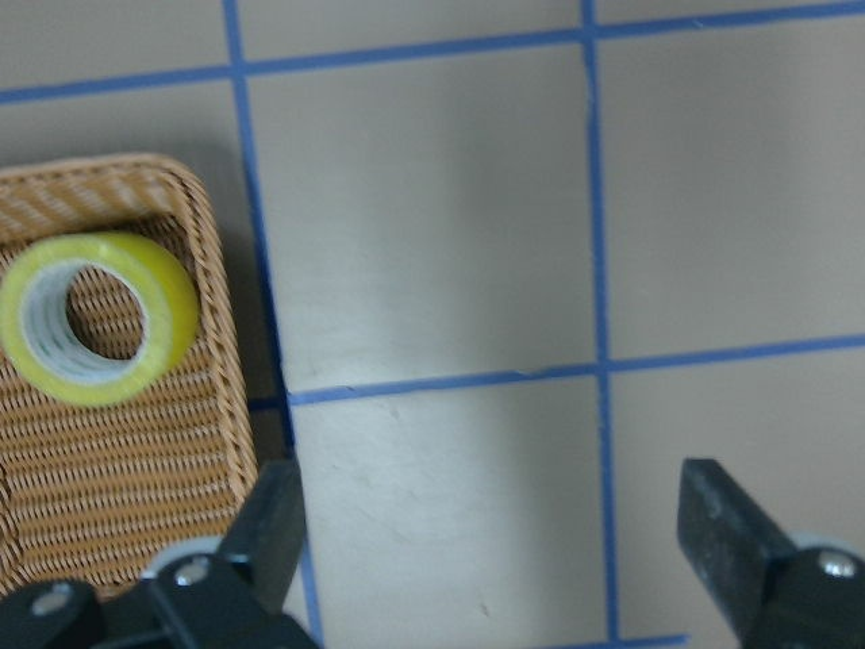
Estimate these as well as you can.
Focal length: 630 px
**Question:** How far must you still advance to be level with the wicker basket seen at [103, 486]?
Options: 13.2 cm | 28.1 cm | 6.2 cm | 2.9 cm
**Answer:** 28.1 cm

**Question:** What's the vertical misalignment between the gripper heading and the wicker basket seen at [103, 486], seen in the wrist cam?
Options: 14.5 cm down | 14.5 cm up
**Answer:** 14.5 cm down

**Question:** teleop check: sideways distance from claw to the tape seen at [41, 344]?
Options: 27.6 cm to the left | 27.6 cm to the right
**Answer:** 27.6 cm to the left

**Question:** is the wicker basket seen at [103, 486] left of the jaws
Options: No | Yes
**Answer:** Yes

**Question:** How far should the end effector advance along its axis to be level with the tape seen at [41, 344]?
Options: 24.1 cm | 11.0 cm | 2.3 cm | 5.1 cm
**Answer:** 24.1 cm

